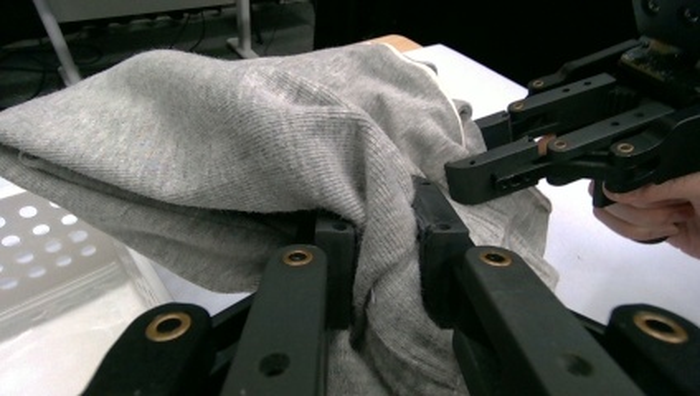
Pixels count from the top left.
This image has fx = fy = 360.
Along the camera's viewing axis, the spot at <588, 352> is 5.1 cm out.
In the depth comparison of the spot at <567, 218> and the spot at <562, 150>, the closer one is the spot at <562, 150>.
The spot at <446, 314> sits 8.4 cm from the camera.
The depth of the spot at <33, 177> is 9.2 cm.
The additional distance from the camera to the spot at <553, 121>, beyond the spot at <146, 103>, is 9.8 cm.
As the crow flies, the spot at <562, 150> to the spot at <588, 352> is 12.5 cm.
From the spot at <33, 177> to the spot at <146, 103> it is 3.5 cm.
